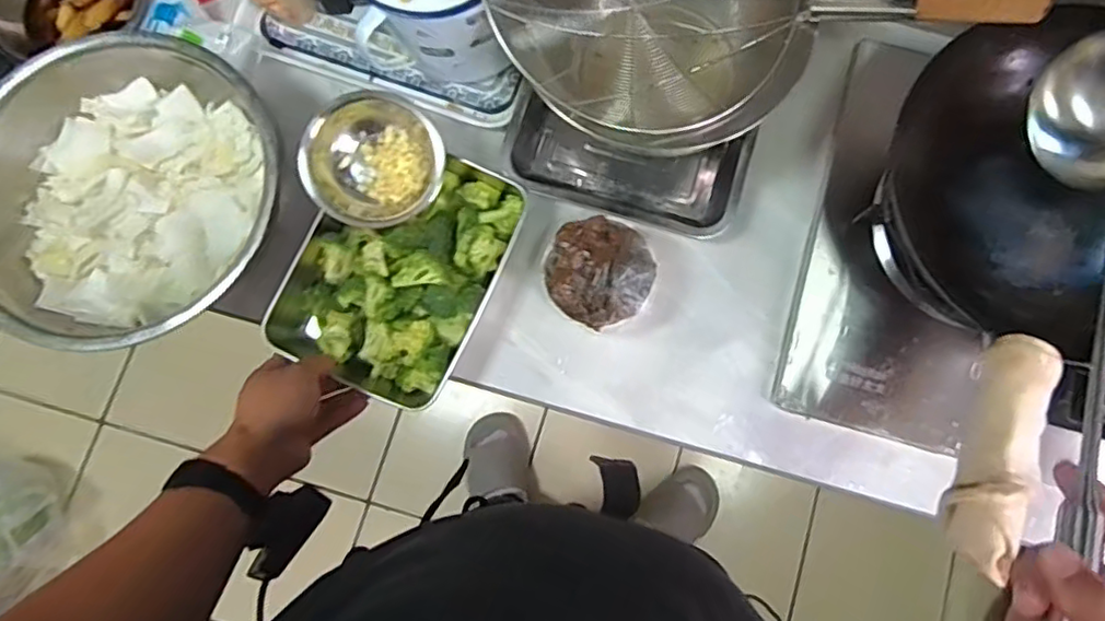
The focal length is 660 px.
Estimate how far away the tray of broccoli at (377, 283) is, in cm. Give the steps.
Endpoints: (452, 156), (338, 382)
Physical size ≈ 26.1 cm
Apparent size = √((452 - 338)² + (382 - 156)²) = 253 px
Distance = focal length · physical size / apparent size = 660 · 26.1 / 253 = 68.1 cm
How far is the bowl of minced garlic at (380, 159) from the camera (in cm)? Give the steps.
Endpoints: (296, 159), (446, 159)
Physical size ≈ 15.3 cm
Apparent size = 446 - 296 = 150 px
Distance = focal length · physical size / apparent size = 660 · 15.3 / 150 = 67.3 cm
